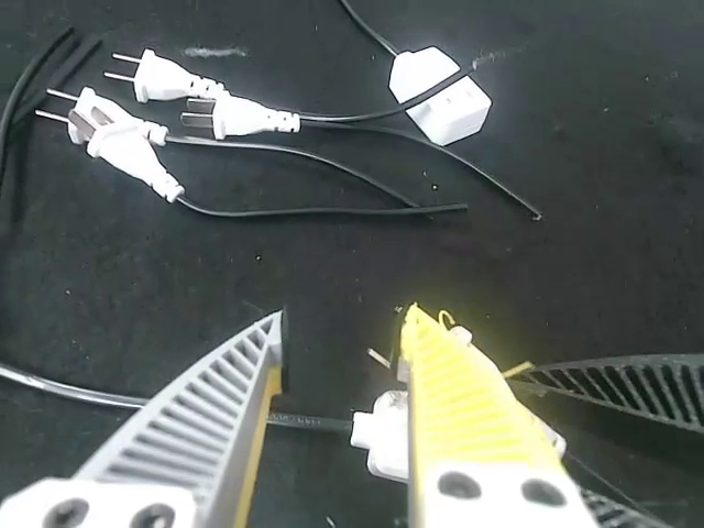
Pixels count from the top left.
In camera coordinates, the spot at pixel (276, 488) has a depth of seventeen centimetres.
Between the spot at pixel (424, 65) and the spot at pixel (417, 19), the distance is seven centimetres.
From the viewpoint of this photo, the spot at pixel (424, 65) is twenty-five centimetres away.
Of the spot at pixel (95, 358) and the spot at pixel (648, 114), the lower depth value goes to the spot at pixel (95, 358).
